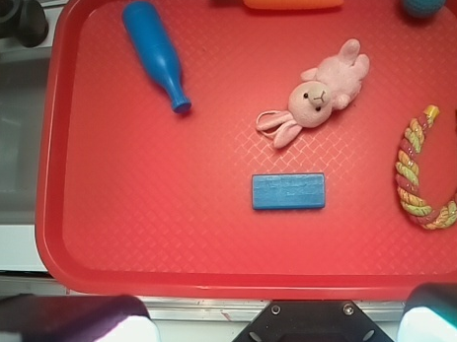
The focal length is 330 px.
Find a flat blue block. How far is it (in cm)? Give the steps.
Pixel: (288, 191)
Edges: (253, 193), (325, 190)
Span in pixels = sqrt((325 - 253)^2 + (193 - 190)^2) = 72 px
Actual span: about 6.4 cm
Distance from the camera = focal length * actual span / span in pixels = 330 * 6.4 / 72 = 29.3 cm
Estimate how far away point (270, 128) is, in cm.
30.4
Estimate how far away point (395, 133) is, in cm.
30.2
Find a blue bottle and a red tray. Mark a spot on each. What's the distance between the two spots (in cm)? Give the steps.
Blue bottle: at (156, 55), depth: about 29.3 cm
Red tray: at (162, 252), depth: about 29.7 cm
Gap in the image plane: about 18.1 cm
Depth gap = 29.7 - 29.3 = 0.4 cm
Distance = sqrt(gap in the image plane^2 + depth gap^2) = sqrt(18.1^2 + 0.4^2) = 18.1 cm
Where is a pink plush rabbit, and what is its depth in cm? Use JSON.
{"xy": [322, 97], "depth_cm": 27.6}
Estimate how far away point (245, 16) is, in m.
0.316
